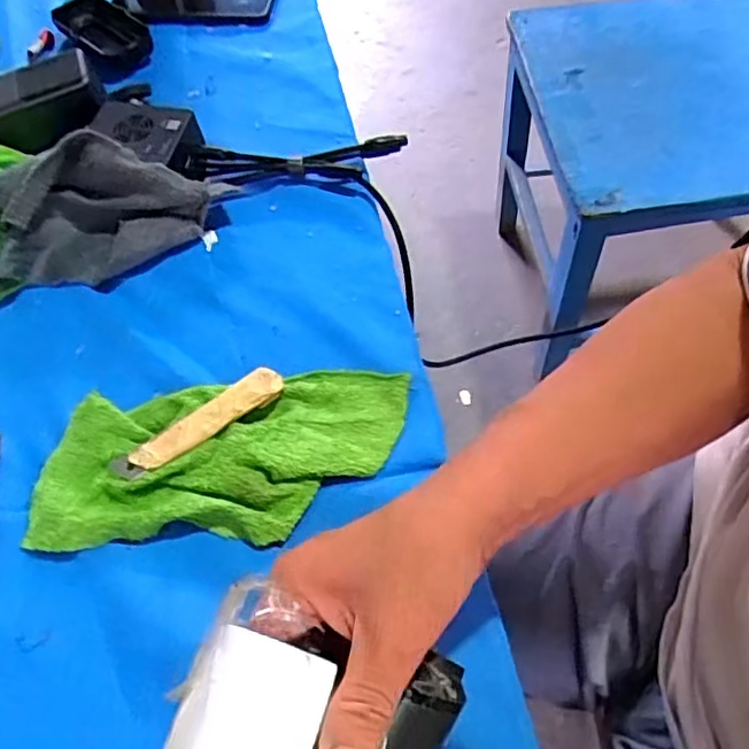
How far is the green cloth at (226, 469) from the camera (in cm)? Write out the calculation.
Endpoints: (42, 466), (388, 457)
Real size ≈ 20.4 cm
Size in pixels = √((388 − 42)² + (466 − 457)²) = 346 px
Focal length ≈ 670 px
Depth = focal length × real size / size in pixels = 670 × 20.4 / 346 = 39.5 cm
